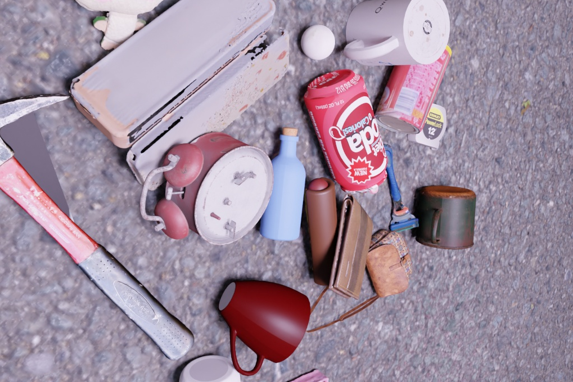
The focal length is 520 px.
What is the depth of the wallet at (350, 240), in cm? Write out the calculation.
Endpoints: (358, 202), (343, 296)
True span ≈ 12.3 cm
Apparent span = √((358 − 343)² + (296 − 202)²) = 95 px
Distance = focal length × true span / apparent span = 520 × 12.3 / 95 = 67.3 cm
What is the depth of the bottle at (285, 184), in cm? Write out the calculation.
Endpoints: (291, 127), (278, 240)
True span ≈ 13.5 cm
Apparent span = √((291 − 278)² + (240 − 127)²) = 114 px
Distance = focal length × true span / apparent span = 520 × 13.5 / 114 = 61.6 cm
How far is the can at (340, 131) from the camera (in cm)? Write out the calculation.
Endpoints: (331, 71), (372, 192)
True span ≈ 15.8 cm
Apparent span = √((372 − 331)² + (192 − 71)²) = 128 px
Distance = focal length × true span / apparent span = 520 × 15.8 / 128 = 64.2 cm
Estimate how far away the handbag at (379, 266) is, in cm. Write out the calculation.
Endpoints: (385, 229), (314, 331)
True span ≈ 17.5 cm
Apparent span = √((385 − 314)² + (331 − 229)²) = 124 px
Distance = focal length × true span / apparent span = 520 × 17.5 / 124 = 73.4 cm
